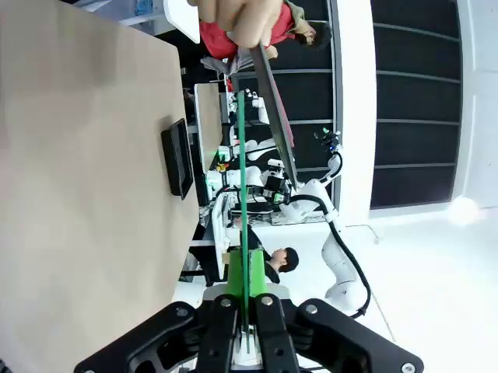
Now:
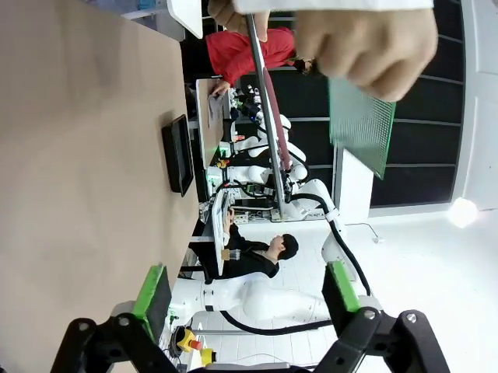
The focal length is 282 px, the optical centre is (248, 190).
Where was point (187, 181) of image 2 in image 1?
[187, 184]
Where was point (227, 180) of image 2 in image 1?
[227, 185]
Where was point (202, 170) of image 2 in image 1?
[202, 174]
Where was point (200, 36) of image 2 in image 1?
[197, 41]
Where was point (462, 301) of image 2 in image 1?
[464, 299]
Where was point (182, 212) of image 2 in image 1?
[182, 215]
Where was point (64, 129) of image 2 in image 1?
[65, 133]
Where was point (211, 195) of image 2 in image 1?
[211, 199]
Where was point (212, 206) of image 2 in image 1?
[212, 210]
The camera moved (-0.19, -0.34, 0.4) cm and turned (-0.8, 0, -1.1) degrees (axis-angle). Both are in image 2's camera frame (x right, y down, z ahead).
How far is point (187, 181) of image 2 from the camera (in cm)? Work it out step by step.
Same point in image 1: (187, 184)
Lens distortion: small
Without the rotation = (187, 184) rotated by (0.8, 0, 1.1) degrees = (187, 179)
Disparity in y = 179 − 181 = -2 px, too small to triangulate
Depth by eye ≈ 73.5 cm
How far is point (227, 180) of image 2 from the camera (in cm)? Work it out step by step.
Same point in image 1: (227, 185)
Lens distortion: small
Without the rotation = (227, 185) rotated by (0.8, 0, 1.1) degrees = (227, 181)
Disparity in y = 181 − 180 = 1 px, too small to triangulate
Depth by eye ≈ 207.8 cm
